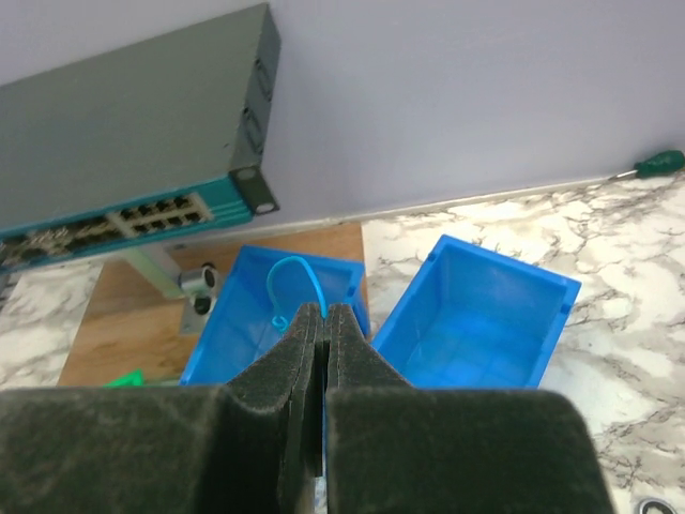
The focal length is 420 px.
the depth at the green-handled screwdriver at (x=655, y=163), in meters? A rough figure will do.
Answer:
0.61 m.
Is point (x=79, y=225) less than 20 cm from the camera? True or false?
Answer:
False.
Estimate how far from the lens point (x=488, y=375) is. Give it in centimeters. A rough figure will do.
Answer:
48 cm.
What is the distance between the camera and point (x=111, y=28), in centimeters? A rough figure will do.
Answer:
46 cm.
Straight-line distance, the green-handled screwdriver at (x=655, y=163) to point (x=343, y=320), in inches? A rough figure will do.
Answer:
27 in.
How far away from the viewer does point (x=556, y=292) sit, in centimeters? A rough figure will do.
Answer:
43 cm.
